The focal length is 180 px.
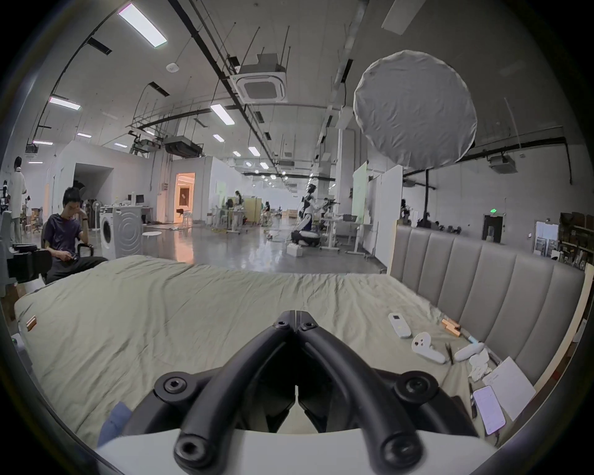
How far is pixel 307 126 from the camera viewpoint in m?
6.230

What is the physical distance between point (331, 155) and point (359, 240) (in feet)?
13.517

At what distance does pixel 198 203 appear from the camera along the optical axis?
6.389m

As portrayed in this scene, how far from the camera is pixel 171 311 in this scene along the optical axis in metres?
0.494

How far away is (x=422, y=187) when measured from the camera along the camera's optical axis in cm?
755.3

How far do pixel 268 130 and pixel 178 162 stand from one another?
13.793ft

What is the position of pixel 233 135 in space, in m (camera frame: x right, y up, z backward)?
(-2.799, 4.494, -6.523)

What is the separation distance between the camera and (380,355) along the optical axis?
1.299 ft

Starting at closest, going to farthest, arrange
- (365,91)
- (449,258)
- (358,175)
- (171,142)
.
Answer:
(449,258)
(365,91)
(358,175)
(171,142)

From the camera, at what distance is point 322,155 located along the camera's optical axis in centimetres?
697.0

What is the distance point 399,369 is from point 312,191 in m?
4.160

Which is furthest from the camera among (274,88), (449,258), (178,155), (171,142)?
(178,155)

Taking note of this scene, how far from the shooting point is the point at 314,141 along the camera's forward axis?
22.872ft

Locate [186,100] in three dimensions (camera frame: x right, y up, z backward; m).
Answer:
(-3.599, 4.467, -3.777)

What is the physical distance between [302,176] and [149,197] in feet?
21.511

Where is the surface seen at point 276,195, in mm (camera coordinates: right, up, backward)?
(-851, 1758, -7058)

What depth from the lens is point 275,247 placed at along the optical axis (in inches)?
157.89

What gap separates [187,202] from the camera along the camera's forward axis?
6.544 metres

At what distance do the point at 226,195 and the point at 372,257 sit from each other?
6383 millimetres

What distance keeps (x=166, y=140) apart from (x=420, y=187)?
469.41 inches

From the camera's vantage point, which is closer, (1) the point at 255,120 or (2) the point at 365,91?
(2) the point at 365,91

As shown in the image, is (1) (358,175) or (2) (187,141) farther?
(2) (187,141)

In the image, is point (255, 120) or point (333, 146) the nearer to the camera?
point (255, 120)
